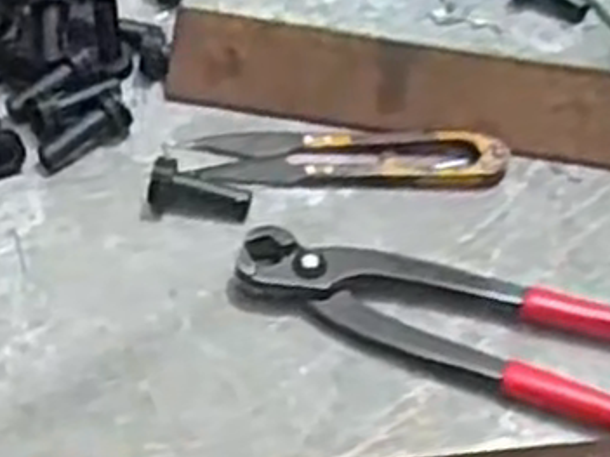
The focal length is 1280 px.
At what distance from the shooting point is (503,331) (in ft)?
1.478

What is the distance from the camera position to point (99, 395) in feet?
1.422

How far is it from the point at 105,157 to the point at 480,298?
157 mm

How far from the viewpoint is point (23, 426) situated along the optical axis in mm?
424

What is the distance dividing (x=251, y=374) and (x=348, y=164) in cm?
9.9

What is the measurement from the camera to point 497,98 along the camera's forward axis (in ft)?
1.667

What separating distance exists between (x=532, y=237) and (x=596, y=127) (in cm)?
5.7

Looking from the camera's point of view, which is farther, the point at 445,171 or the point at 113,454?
the point at 445,171

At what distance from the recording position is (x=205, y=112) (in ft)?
1.710

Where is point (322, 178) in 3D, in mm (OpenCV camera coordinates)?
(7, -19, 495)

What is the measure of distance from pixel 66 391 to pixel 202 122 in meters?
0.135

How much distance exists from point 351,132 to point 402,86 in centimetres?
2.7

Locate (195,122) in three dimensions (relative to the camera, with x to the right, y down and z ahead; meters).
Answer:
(-0.044, -0.043, 0.516)

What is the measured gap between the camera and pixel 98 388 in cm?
43.5

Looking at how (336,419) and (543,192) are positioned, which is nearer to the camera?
(336,419)

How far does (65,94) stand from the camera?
50.4cm

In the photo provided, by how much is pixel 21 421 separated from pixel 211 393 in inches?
2.53

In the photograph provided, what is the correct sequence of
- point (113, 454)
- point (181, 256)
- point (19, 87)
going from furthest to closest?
point (19, 87) → point (181, 256) → point (113, 454)

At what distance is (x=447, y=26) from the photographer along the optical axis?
559 mm

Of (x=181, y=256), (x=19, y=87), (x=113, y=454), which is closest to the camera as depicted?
(x=113, y=454)

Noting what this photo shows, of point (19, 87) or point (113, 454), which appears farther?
point (19, 87)

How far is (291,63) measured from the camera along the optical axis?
51.4 centimetres

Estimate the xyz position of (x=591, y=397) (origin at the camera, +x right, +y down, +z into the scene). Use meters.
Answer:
(0.096, 0.056, 0.428)
